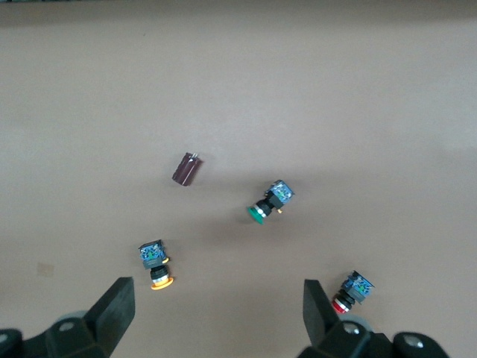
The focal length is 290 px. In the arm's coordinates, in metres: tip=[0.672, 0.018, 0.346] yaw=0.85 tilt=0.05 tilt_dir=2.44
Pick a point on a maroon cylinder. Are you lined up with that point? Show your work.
Maroon cylinder: pixel (184, 174)
Going straight down, the gripper lands at: (232, 201)
Offset right in the picture: about -0.079 m
Offset up in the picture: about 0.050 m
Picture right, in the arm's axes = (cos(yaw), sin(yaw)) = (cos(0.85), sin(0.85)) = (0.660, 0.751)
Picture up, in the arm's axes = (-sin(yaw), cos(yaw)) = (-0.751, 0.660)
Move = offset right * picture right + offset up * picture up = -0.079 * (0.660, 0.751) + 0.050 * (-0.751, 0.660) = (-0.090, -0.026) m
Target = tip + move = (0.672, 0.018) + (-0.090, -0.026) = (0.582, -0.008) m
Distance to move = sqrt((-0.090)^2 + (-0.026)^2) = 0.094 m
Lined up (within 0.02 m)? 0.094 >= 0.02, so no
